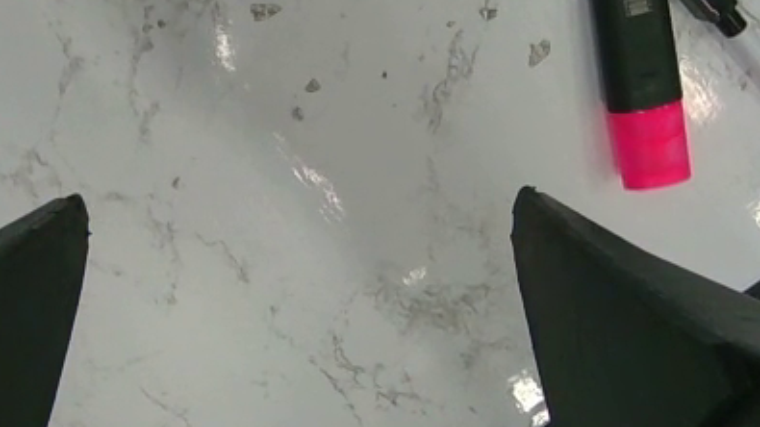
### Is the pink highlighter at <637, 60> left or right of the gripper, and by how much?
right 12.2 cm

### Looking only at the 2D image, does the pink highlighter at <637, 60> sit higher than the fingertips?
yes

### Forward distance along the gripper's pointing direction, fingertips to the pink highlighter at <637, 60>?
10.7 cm

